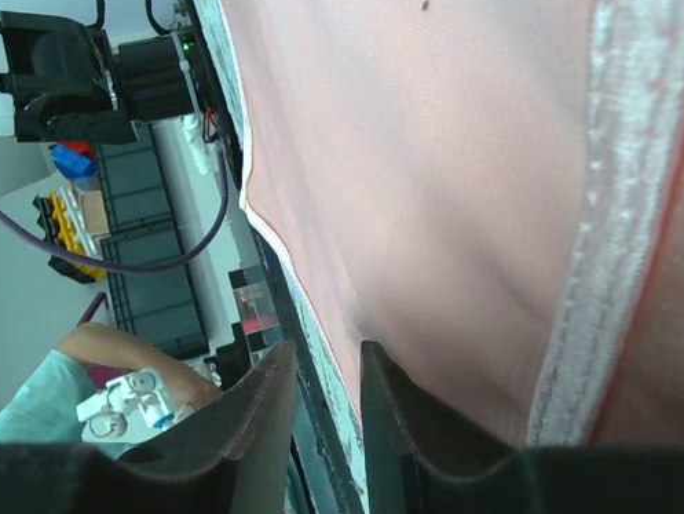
**Question:** So how far away from us is the spot at pixel 7,250 in this picture? Report lengths in m.
**Answer:** 2.590 m

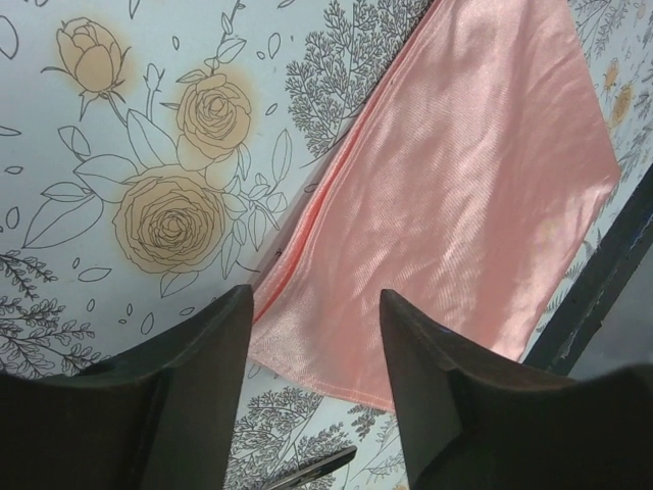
**Question:** So how far away from us is the spot at pixel 482,293 in this picture? Report lengths in m.
**Answer:** 0.267 m

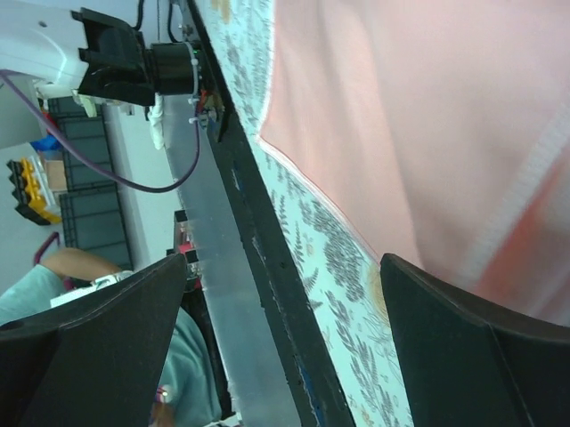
**Question:** So how far away from us is the spot at pixel 265,81 in this picture? Report lengths in m.
**Answer:** 0.295 m

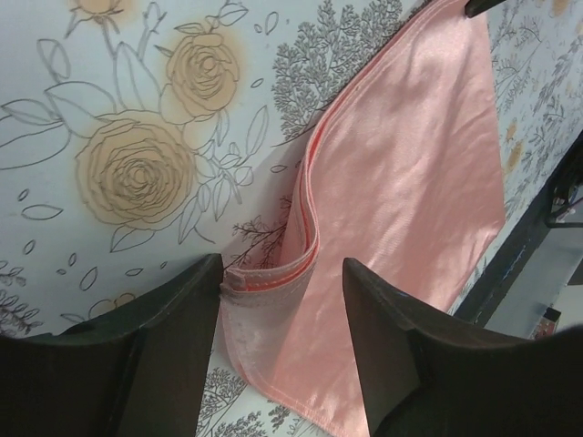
**Question:** So how far away from us is the spot at pixel 140,80 in this picture? Report lengths in m.
**Answer:** 0.110 m

